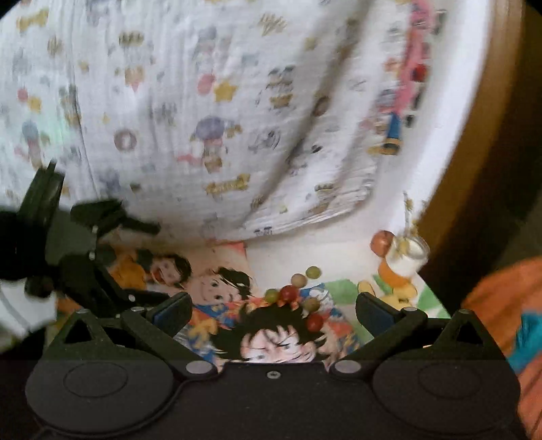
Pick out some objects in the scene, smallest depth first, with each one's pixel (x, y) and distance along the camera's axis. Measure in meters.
- anime print mat: [231, 320]; 0.382 m
- red grape: [315, 322]; 0.386 m
- red grape: [289, 293]; 0.420 m
- white glass jar: [396, 269]; 0.469 m

